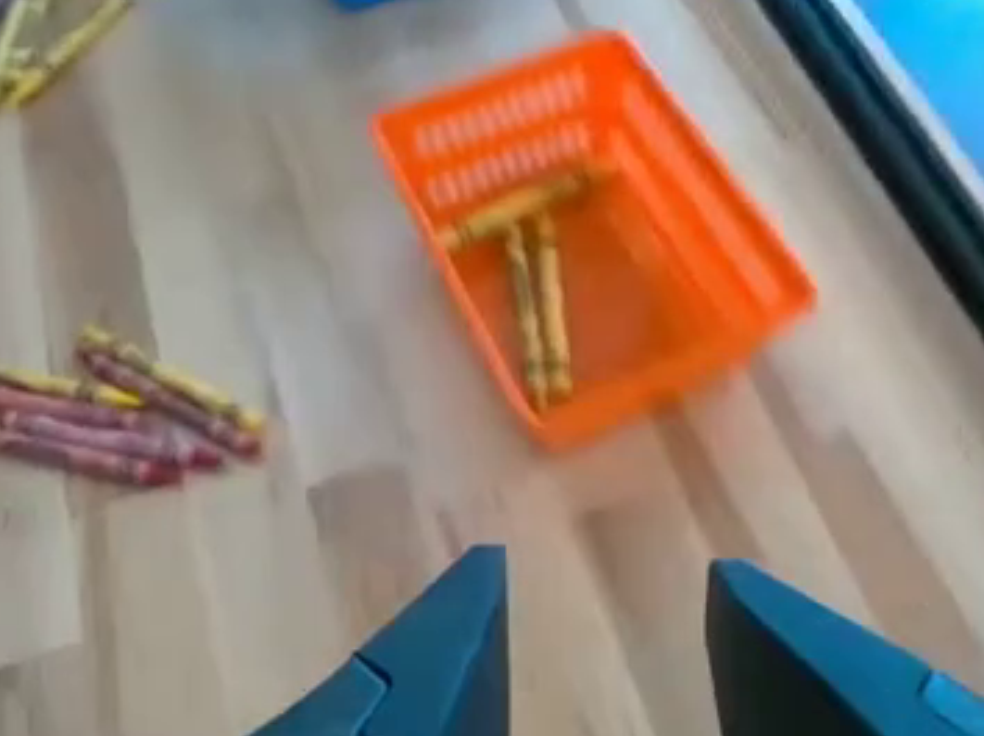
### Which way does the red crayon at (x=134, y=473) slide in the picture if it's pulled away from the yellow crayon at (x=548, y=284), left or right?
A: left
B: right
A

### Suppose the red crayon at (x=134, y=473) gets packed so it sits right over the yellow crayon at (x=548, y=284). In the photo, does the red crayon at (x=134, y=473) move right or left?
A: right
B: left
A

